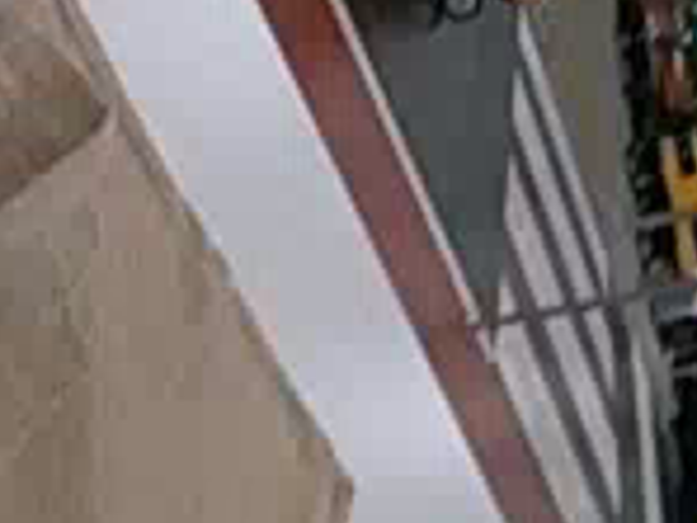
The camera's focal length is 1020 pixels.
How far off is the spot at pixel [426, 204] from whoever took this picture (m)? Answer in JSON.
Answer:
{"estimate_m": 3.508}
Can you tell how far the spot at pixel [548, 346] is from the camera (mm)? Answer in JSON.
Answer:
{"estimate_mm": 4888}
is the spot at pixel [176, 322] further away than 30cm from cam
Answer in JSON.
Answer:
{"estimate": true}
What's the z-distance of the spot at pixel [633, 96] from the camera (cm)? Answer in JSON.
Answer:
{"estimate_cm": 808.9}
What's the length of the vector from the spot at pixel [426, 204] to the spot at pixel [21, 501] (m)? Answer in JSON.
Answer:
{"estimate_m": 3.207}
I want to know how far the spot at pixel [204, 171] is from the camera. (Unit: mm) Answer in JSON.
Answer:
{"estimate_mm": 495}
